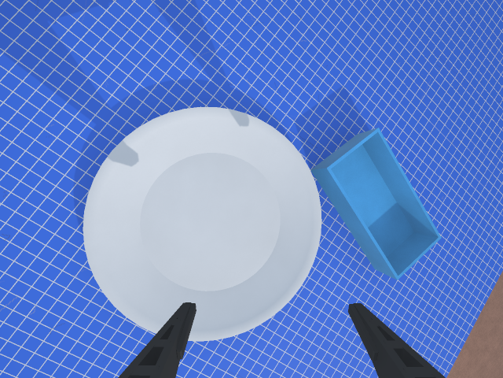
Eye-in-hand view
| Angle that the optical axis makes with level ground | 77 deg |
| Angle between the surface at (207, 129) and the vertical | 66 deg |
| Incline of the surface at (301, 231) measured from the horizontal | 24 deg |
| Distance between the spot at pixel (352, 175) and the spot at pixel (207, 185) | 0.129 m |
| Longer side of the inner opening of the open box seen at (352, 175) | 0.108 m |
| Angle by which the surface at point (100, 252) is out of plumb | 62 deg |
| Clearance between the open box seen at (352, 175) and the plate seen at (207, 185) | 0.008 m |
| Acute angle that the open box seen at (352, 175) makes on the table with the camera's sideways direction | 54 deg |
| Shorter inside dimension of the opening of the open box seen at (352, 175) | 0.052 m |
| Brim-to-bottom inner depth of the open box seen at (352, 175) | 0.023 m |
